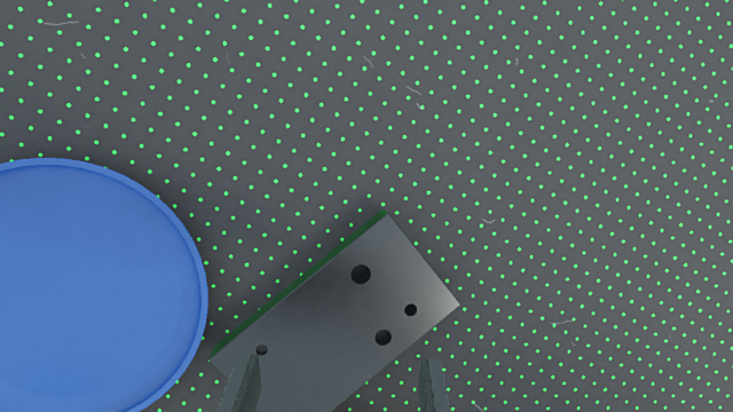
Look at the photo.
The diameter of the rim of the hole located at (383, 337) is 1 cm.
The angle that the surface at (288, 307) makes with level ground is 0 deg.
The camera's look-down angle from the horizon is 78 deg.
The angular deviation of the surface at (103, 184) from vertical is 67 deg.
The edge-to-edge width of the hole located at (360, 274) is 1 cm.
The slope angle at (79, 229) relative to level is 0 deg.
